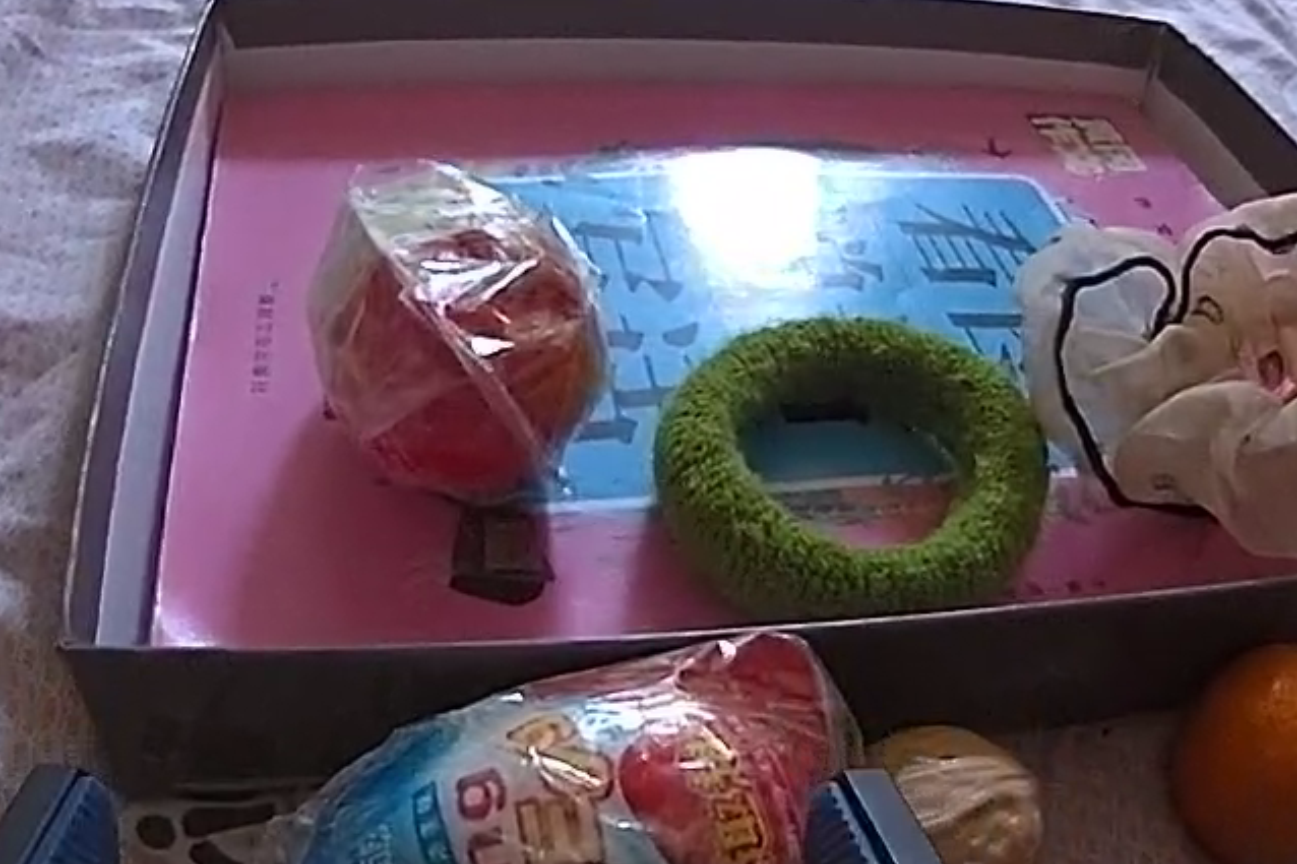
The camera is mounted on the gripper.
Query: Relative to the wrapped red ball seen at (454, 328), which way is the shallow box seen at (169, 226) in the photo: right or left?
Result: left
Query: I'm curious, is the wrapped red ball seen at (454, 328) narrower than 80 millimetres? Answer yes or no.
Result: yes
